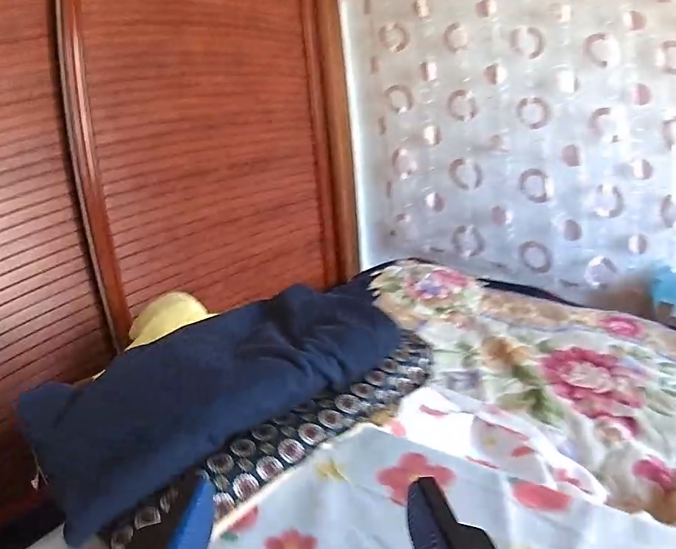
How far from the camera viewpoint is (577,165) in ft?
5.16

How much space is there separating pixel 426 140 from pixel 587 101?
725mm

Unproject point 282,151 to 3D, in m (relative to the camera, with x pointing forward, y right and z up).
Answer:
(1.125, -0.134, 0.315)

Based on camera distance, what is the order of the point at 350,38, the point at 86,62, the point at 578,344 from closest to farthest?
1. the point at 86,62
2. the point at 578,344
3. the point at 350,38

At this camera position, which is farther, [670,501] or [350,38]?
[350,38]

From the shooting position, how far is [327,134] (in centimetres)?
125.4

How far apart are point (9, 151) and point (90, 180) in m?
0.17

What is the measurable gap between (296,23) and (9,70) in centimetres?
72.7

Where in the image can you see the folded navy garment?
[204, 388]

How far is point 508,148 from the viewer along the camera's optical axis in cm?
172.1

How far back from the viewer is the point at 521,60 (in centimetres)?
157.5

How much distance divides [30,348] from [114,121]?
0.45 m

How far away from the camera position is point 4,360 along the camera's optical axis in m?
0.65

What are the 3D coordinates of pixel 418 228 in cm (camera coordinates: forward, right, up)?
(207.8, 36.7, 21.9)

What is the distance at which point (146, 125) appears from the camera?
0.81 meters

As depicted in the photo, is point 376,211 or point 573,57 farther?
point 376,211

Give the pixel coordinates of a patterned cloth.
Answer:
[314, 433]

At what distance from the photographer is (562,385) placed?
828mm

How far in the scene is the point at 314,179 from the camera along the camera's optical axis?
1.24 meters
